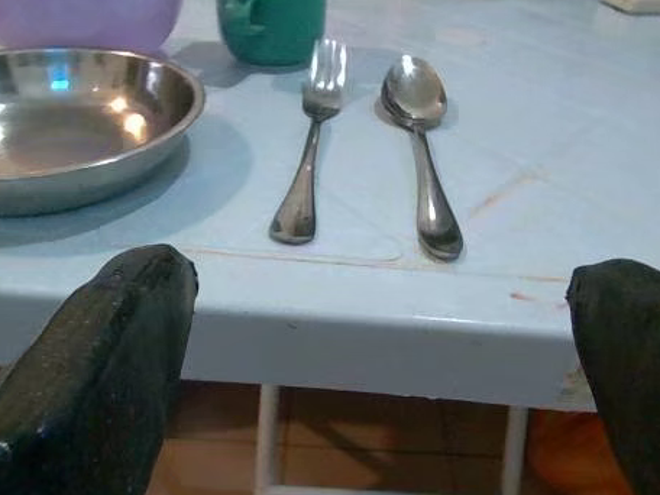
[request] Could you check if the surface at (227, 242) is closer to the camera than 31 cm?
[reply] Yes.
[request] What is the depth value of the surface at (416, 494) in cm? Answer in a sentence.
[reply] Its depth is about 88.7 cm.
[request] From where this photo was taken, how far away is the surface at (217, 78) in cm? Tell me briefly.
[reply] 38.4 cm from the camera.
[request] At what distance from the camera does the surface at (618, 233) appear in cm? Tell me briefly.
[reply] About 25.6 cm from the camera.
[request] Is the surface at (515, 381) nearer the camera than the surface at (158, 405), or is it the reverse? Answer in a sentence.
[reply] The surface at (158, 405) is closest.
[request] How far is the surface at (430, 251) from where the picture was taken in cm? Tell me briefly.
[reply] About 23.6 cm from the camera.
